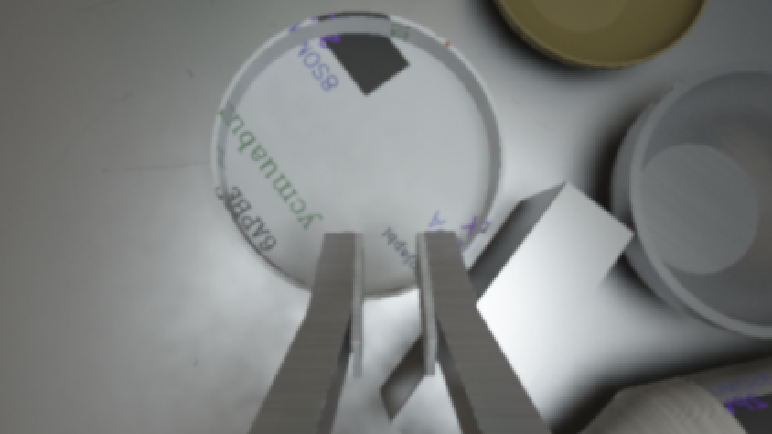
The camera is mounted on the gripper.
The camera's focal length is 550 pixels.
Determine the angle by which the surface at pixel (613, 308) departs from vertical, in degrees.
approximately 90°
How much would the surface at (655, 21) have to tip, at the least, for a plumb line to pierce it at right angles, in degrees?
approximately 35°
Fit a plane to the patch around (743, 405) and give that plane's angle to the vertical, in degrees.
approximately 34°
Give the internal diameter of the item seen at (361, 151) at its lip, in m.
approximately 0.100 metres
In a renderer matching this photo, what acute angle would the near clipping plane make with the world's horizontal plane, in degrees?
approximately 7°
